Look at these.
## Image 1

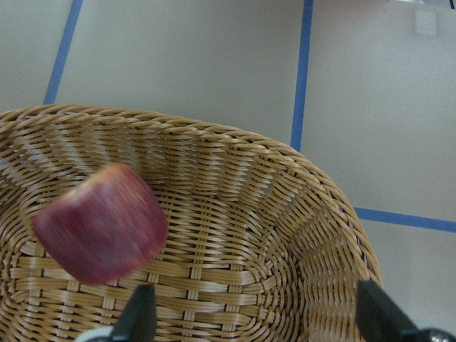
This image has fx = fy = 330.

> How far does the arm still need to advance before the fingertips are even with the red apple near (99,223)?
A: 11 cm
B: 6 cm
B
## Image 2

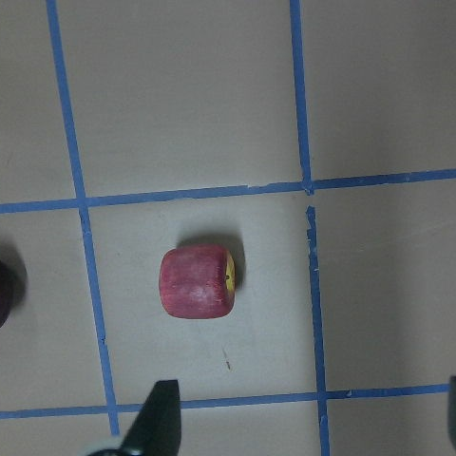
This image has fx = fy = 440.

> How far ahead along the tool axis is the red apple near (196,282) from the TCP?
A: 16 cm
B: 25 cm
B
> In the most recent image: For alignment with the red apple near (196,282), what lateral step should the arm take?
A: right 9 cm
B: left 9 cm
B
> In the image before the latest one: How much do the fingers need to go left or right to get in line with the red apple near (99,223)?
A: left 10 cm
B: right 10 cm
A
